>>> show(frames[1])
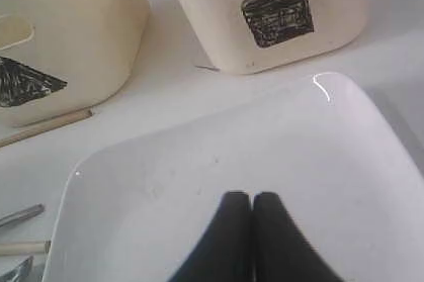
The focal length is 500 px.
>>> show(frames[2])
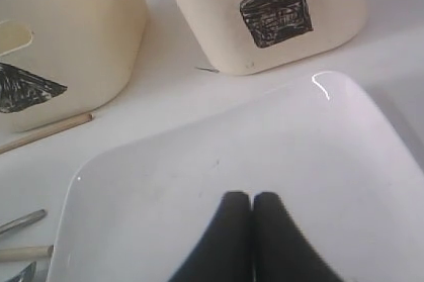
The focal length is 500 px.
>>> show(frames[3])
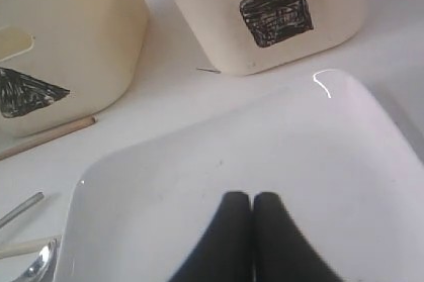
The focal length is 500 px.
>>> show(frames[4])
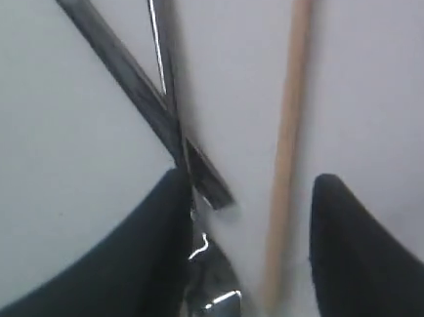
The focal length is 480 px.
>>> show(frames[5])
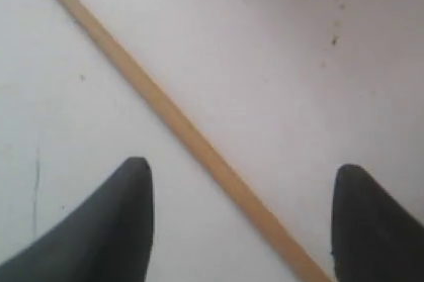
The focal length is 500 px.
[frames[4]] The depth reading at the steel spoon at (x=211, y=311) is 0.21 m.
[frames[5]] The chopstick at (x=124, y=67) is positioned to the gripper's left.
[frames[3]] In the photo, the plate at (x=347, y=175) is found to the right of the gripper.
